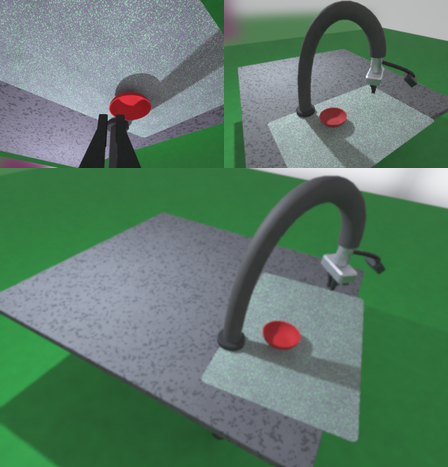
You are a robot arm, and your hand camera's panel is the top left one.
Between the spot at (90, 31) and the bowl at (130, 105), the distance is 250 mm.
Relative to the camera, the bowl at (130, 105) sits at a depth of 363 mm.
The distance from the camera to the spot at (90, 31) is 217 mm.
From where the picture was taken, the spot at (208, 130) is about 1679 mm away.
